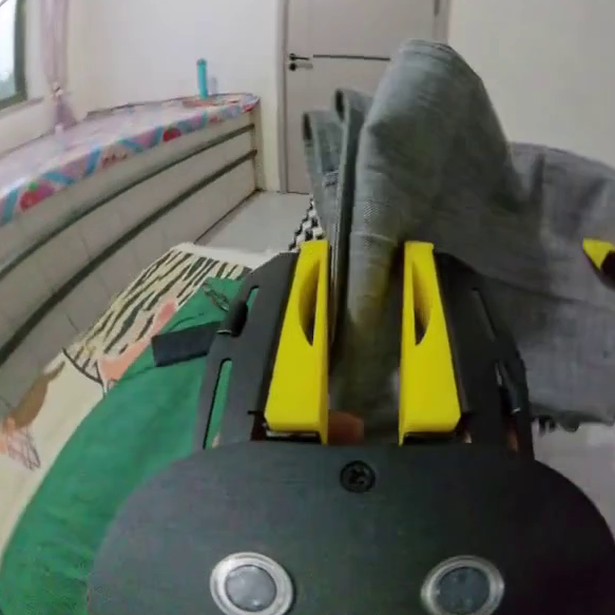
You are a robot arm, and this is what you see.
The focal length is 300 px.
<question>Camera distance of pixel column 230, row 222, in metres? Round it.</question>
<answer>Around 2.43 m</answer>
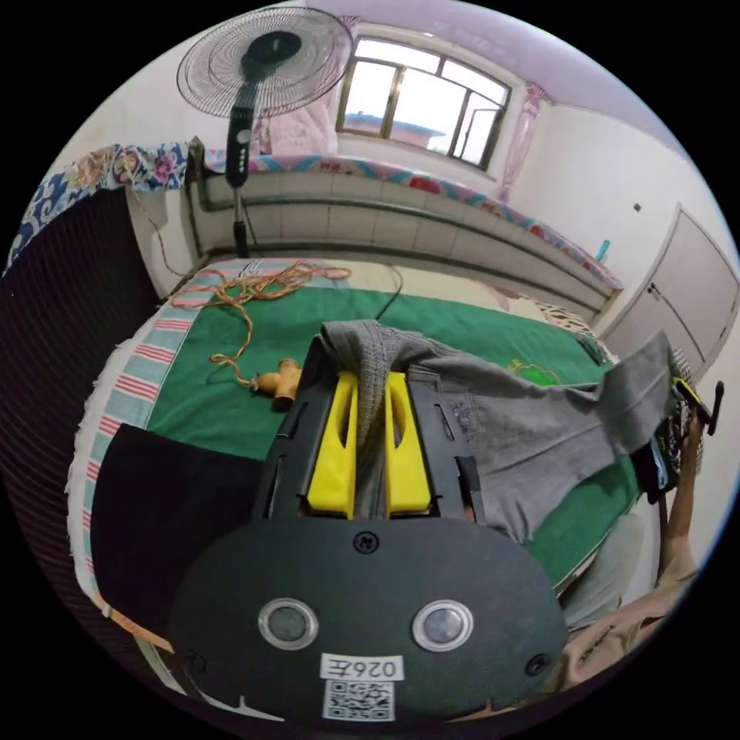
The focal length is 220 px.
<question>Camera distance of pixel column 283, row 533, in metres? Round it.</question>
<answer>Around 0.05 m</answer>
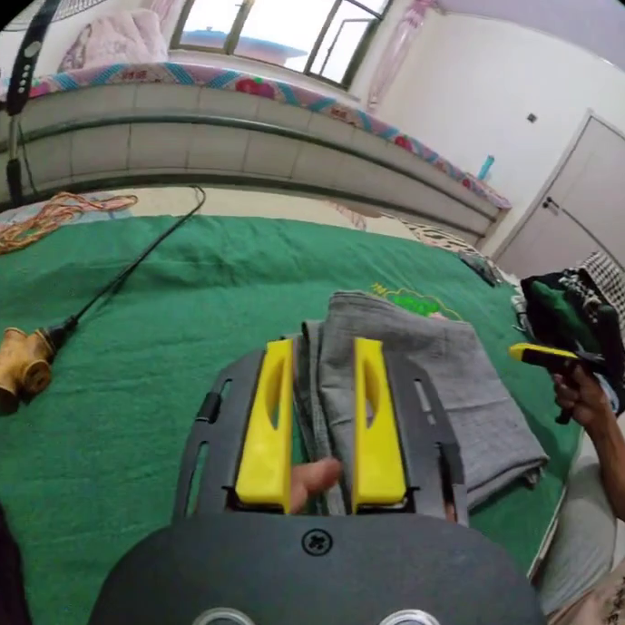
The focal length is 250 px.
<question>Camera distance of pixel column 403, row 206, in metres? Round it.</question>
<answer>Around 1.86 m</answer>
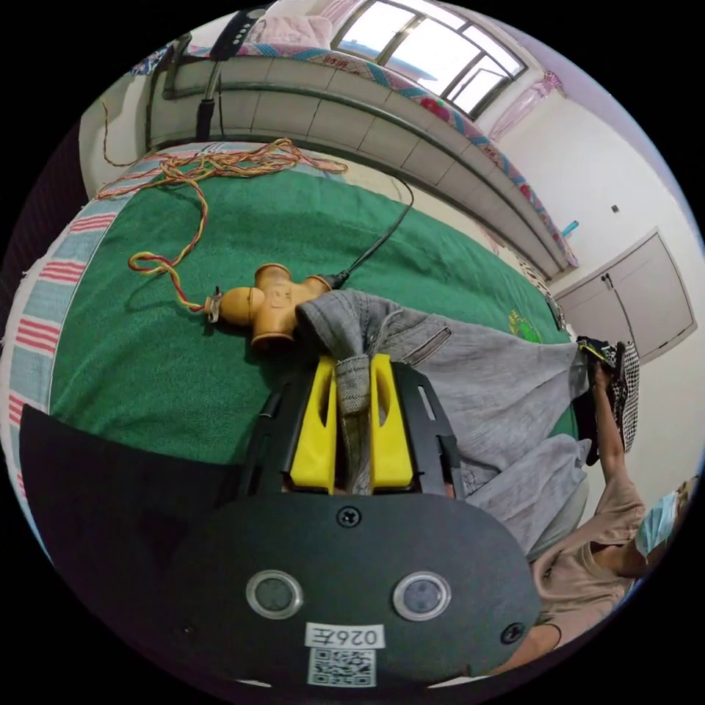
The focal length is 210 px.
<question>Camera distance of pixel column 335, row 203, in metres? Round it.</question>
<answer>Around 0.34 m</answer>
